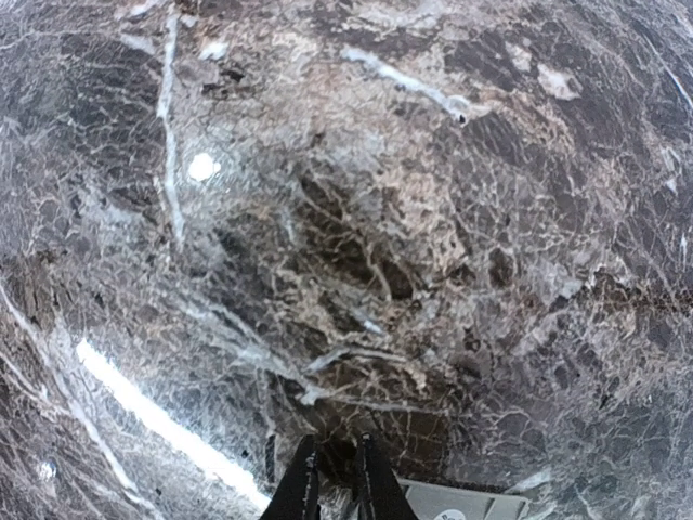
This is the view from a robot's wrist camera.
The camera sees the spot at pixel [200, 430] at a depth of 0.098 m.
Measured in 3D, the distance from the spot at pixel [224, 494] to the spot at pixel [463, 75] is 0.147 m.
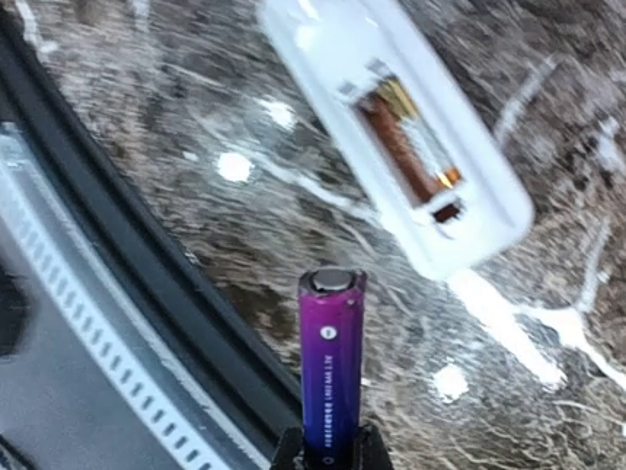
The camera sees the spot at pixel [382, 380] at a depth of 0.215 m.
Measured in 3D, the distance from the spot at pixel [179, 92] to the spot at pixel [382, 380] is 0.167 m.
